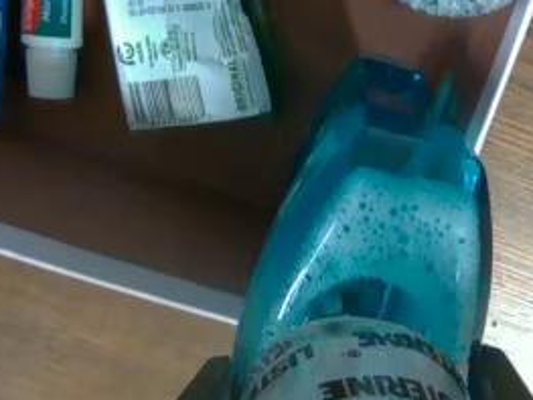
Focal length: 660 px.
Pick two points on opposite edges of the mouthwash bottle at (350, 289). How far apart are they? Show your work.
Real span ≈ 4.1 cm
Endpoints: (250, 289), (487, 291)
Span in pixels = √((487 - 250)² + (291 - 289)²) = 237 px
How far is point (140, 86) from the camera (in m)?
0.224
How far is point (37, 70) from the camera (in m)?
0.237
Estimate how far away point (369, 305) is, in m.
0.105
